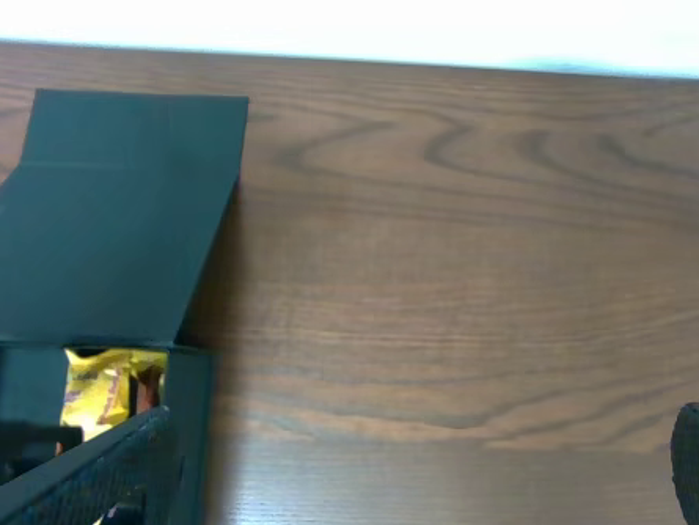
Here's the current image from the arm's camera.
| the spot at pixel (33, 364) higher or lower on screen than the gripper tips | higher |
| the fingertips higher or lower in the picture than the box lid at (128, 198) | lower |
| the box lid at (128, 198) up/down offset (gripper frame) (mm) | down 63 |
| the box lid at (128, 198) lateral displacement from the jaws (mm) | left 253 |
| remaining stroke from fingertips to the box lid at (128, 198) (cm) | 34 |
